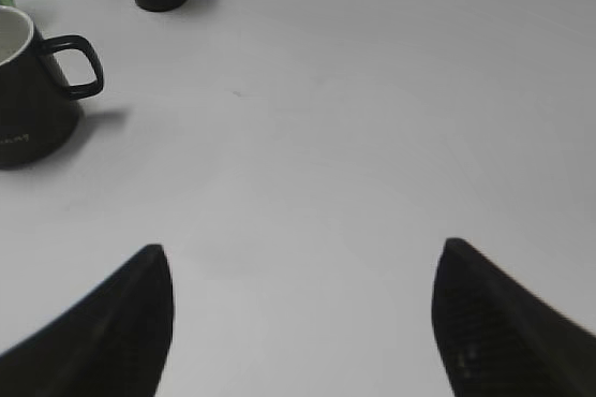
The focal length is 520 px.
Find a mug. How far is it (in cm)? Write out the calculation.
Position in the image: (25, 113)
Edge pixels: (35, 28), (35, 160)
Span in the image = 160 - 28 = 132 px
Actual span ≈ 9.5 cm
Depth = focal length · actual span / span in the image = 520 · 9.5 / 132 = 37.4 cm
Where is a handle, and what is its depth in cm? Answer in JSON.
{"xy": [54, 44], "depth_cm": 37.8}
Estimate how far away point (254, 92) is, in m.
0.454
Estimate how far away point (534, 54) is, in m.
0.491
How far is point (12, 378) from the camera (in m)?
0.070
